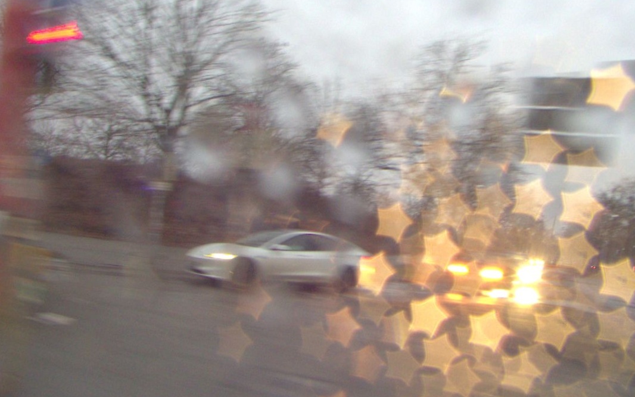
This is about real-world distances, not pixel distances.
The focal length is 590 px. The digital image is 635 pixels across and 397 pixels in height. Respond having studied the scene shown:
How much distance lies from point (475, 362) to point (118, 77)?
20024 millimetres

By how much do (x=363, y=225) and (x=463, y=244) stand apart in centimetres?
1742

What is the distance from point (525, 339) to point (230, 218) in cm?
1985

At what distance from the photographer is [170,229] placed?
78.6 ft

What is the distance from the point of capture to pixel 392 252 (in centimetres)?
5024

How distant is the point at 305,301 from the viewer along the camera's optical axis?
11942 mm

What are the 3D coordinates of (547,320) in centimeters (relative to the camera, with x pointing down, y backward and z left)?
(269, -1307, -530)

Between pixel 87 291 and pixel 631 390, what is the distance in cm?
846

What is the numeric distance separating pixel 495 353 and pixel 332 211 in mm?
28965

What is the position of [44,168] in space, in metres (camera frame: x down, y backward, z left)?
(-1.19, -27.20, 12.11)

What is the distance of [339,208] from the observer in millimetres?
39511

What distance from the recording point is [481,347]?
8984 mm

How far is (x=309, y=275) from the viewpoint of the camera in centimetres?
1406

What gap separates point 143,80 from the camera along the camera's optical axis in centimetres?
2624

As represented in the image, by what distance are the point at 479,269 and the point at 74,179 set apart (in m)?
17.1

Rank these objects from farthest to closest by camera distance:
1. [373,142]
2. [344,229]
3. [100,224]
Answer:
[344,229] → [373,142] → [100,224]

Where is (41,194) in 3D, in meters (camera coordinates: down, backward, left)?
(-0.12, -24.84, 11.22)

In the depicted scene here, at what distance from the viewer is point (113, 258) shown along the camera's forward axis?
17044mm

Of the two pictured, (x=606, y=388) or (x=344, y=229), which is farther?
(x=344, y=229)

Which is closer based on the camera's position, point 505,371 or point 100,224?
point 505,371

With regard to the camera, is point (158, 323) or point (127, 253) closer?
point (158, 323)

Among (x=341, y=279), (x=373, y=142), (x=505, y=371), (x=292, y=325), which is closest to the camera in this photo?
(x=505, y=371)

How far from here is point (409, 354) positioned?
7.85 metres
